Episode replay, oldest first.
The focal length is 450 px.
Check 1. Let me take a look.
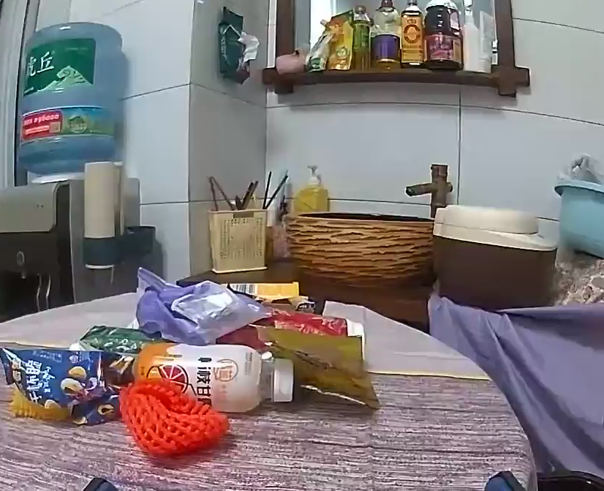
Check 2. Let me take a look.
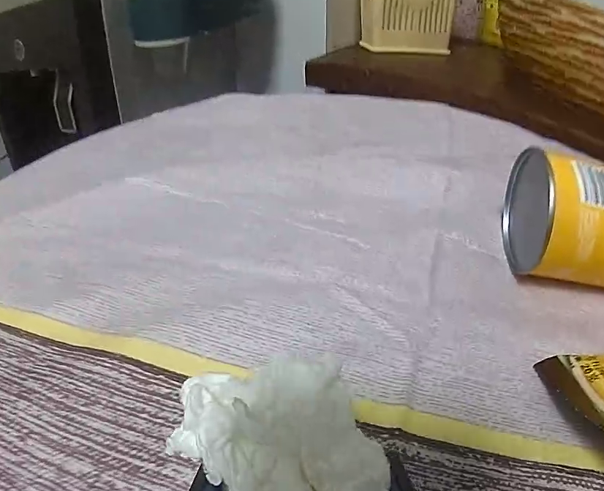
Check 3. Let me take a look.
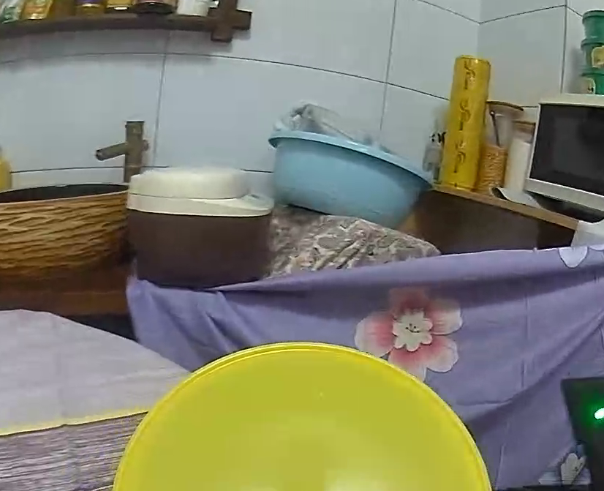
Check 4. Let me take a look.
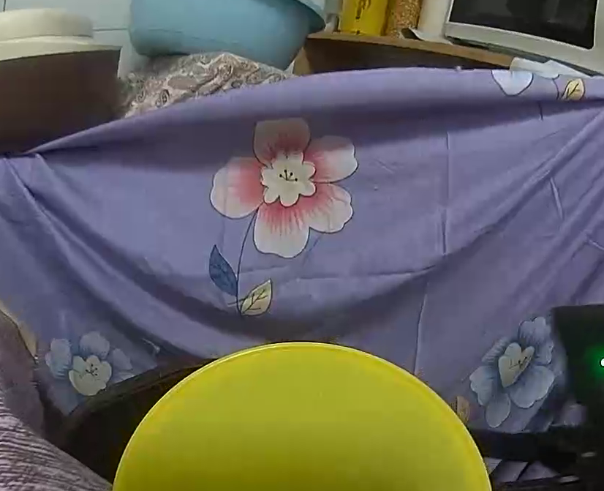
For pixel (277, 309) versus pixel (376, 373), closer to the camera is pixel (376, 373).
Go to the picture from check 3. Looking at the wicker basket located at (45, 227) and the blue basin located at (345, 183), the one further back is the blue basin.
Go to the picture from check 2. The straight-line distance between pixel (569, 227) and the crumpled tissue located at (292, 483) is 16.7 cm.
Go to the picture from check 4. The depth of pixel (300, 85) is 43.7 cm.
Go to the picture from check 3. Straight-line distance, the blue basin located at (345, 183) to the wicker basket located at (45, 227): 52.9 cm.
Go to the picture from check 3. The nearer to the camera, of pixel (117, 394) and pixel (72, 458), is pixel (72, 458).
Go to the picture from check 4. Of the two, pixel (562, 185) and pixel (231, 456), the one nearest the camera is pixel (231, 456).
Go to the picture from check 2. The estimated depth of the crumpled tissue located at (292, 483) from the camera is 8.9 cm.
